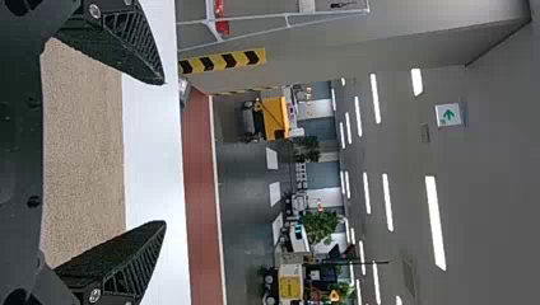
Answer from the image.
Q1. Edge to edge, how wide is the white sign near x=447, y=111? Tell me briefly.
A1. Side to side, the width of the white sign near x=447, y=111 is about 0.23 meters.

